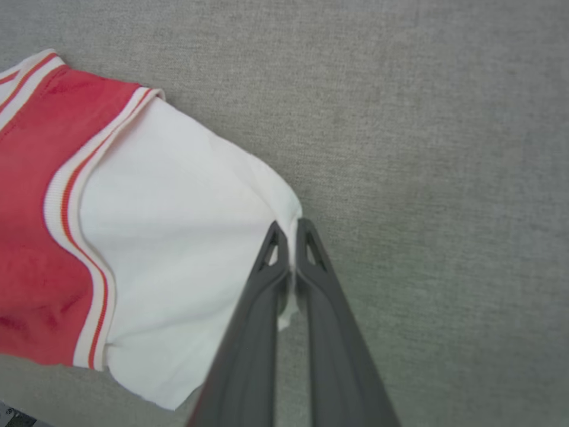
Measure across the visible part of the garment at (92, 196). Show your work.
True size ≈ 15.3 cm
Edges: (54, 363), (119, 81)
Size in the image = √((119 − 54)² + (363 − 81)²) = 289 px
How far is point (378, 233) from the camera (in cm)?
13.0
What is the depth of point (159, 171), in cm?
13.5
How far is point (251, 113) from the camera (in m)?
0.143
